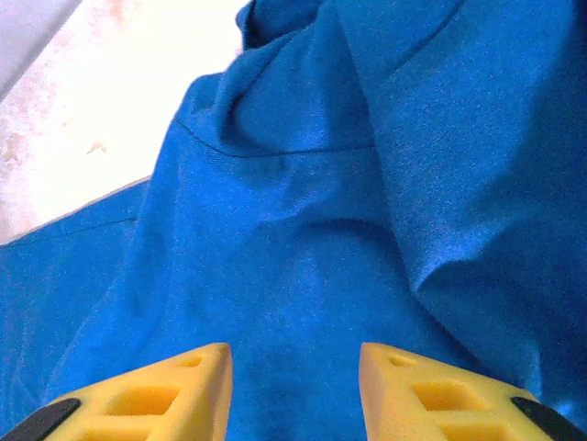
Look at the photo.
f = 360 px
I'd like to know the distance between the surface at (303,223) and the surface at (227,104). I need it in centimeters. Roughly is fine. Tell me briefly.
Straight line: 5 cm.
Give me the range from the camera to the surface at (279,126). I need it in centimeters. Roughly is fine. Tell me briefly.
About 13 cm.
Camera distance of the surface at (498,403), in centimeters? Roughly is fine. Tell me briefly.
6 cm, roughly.
